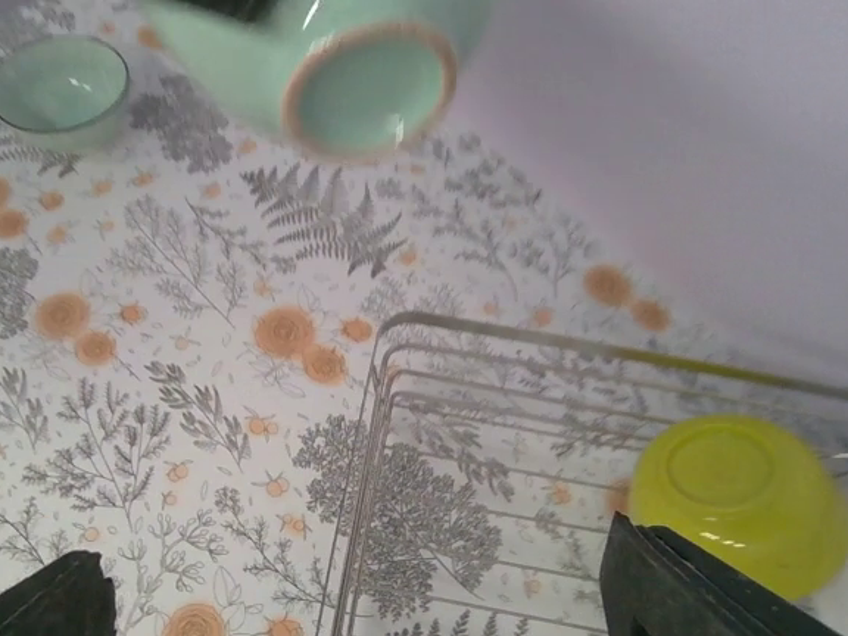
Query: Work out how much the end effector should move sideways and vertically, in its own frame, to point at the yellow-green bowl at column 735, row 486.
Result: Right: 20.2 centimetres, down: 13.3 centimetres
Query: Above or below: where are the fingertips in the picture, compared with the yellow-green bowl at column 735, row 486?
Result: Below
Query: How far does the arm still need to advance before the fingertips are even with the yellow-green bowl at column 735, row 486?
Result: 20.7 centimetres
